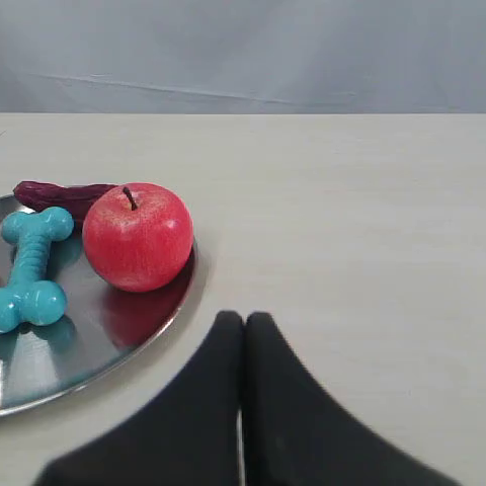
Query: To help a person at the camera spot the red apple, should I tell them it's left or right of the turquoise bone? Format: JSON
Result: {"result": "right"}
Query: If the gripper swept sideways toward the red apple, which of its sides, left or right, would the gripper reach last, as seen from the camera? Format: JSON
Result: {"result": "left"}
